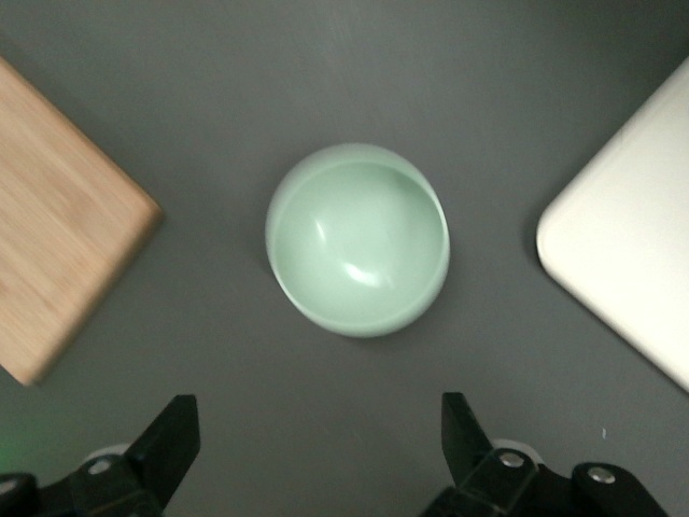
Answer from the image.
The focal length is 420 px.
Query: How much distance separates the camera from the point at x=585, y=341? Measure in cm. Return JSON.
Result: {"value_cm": 33.9}
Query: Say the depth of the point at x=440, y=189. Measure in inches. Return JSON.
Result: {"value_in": 13.7}
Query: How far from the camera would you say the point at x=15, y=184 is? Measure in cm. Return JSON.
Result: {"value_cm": 39.8}
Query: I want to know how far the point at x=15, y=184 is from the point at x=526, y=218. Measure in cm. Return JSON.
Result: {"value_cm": 47.1}
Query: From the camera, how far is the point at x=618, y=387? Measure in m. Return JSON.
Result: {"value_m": 0.338}
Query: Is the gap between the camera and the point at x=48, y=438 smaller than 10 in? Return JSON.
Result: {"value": false}
